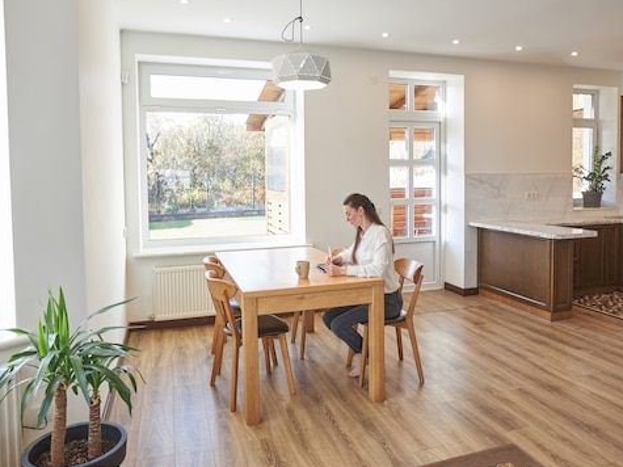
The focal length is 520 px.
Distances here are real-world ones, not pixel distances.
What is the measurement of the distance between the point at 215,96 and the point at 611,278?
522cm

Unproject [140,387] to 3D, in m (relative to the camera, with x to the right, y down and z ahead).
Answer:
(-1.21, 1.10, 3.82)

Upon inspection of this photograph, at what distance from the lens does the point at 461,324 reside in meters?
5.15

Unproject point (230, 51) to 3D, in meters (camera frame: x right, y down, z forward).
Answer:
(-0.83, -1.86, 5.43)

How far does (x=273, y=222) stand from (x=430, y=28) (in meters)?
2.63

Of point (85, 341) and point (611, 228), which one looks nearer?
point (85, 341)

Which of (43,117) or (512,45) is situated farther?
(512,45)

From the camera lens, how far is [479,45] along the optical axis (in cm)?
558

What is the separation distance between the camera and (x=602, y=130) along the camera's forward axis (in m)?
7.00

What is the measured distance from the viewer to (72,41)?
8.73ft

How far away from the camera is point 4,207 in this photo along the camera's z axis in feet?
8.69

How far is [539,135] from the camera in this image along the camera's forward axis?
653cm

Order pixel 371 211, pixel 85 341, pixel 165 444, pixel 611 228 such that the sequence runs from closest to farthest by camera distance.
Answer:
pixel 85 341 < pixel 165 444 < pixel 371 211 < pixel 611 228

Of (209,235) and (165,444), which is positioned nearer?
(165,444)

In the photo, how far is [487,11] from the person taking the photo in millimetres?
4458

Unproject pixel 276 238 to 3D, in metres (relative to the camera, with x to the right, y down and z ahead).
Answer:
(-0.39, 0.05, 5.94)

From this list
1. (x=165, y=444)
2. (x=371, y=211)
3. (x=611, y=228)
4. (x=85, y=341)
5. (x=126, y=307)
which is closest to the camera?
(x=85, y=341)

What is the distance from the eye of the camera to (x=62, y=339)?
2.10 meters

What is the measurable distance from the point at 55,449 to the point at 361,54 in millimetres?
4904

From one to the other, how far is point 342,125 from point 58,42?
3.54 meters

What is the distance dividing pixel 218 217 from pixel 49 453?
374cm

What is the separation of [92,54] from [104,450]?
2231mm

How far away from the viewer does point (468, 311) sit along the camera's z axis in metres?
5.64
